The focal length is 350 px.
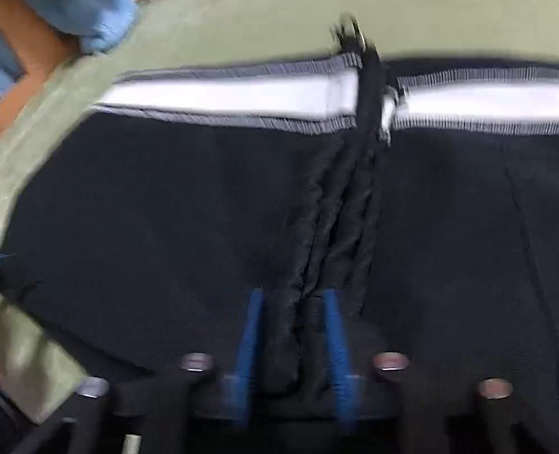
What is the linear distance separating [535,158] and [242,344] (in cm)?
17.6

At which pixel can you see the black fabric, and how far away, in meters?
(332,219), 0.172 meters

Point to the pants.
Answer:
(175,208)

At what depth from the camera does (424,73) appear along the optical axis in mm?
213

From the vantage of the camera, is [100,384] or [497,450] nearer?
[497,450]

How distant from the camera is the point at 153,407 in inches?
2.59

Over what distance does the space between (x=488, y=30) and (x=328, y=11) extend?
0.205 metres

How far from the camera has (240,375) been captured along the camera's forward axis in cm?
8.0

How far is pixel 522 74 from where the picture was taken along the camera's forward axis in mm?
185

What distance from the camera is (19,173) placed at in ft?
1.123

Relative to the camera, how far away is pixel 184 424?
0.062m

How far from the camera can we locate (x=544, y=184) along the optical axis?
0.139 meters

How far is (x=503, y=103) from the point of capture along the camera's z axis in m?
0.181

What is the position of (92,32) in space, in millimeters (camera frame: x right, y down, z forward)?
(-401, -402, 569)

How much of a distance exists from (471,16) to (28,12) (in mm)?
792

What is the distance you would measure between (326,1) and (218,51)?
0.178m

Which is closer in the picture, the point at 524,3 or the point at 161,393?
the point at 161,393

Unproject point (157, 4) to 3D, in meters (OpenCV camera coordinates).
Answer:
(-0.321, -0.566, 0.719)

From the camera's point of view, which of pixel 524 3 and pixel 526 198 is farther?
pixel 524 3
